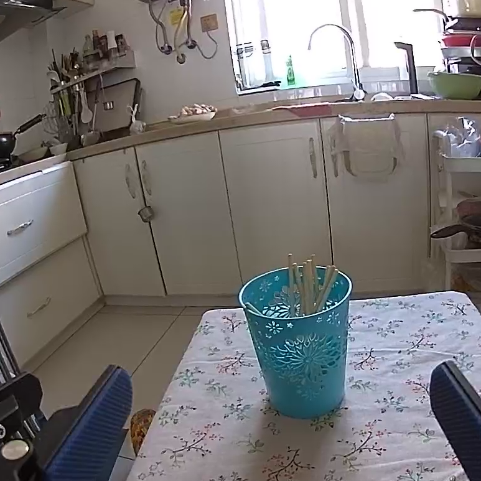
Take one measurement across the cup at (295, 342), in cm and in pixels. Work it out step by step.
True size ≈ 10.9 cm
Edges: (252, 340), (347, 346)
Apparent size = √((347 - 252)² + (346 - 340)²) = 95 px
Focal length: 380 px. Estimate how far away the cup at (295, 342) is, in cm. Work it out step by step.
Distance = focal length × true size / apparent size = 380 × 10.9 / 95 = 43.6 cm
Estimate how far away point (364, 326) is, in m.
0.630
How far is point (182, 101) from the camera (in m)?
1.786
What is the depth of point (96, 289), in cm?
167.4
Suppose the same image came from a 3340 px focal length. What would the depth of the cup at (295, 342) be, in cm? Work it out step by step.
Distance = focal length × true size / apparent size = 3340 × 10.9 / 95 = 383.2 cm
